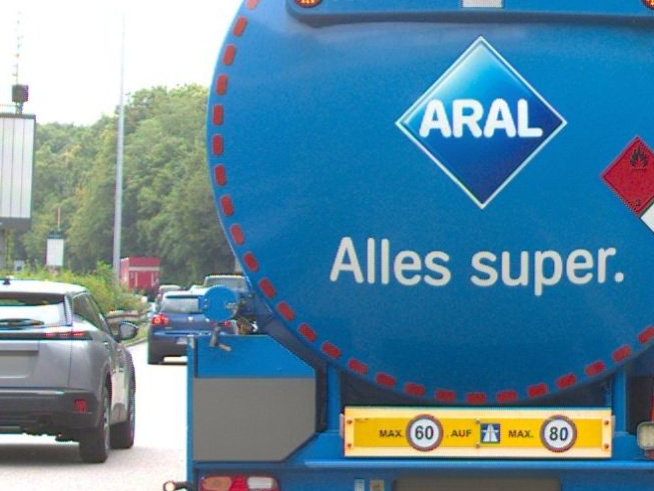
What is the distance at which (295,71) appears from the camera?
14.1 meters

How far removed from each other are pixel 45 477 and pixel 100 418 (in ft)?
2.48

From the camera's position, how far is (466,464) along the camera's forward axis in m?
13.8

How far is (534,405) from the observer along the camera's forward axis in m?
14.1

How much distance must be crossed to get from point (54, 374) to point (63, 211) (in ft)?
139

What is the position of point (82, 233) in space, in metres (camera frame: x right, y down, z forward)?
(-5.02, -0.25, 70.56)

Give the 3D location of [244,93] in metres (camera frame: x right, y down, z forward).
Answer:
(-0.40, -0.73, 16.62)

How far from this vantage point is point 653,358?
556 inches

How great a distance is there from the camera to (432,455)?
1638 centimetres

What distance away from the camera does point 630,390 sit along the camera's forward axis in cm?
1417

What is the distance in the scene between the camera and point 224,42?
14118 millimetres

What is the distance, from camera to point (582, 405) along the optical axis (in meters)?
14.1

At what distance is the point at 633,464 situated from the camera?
1373 centimetres

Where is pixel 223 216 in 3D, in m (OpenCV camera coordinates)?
(-0.43, -0.12, 14.21)

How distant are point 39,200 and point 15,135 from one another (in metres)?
1.41
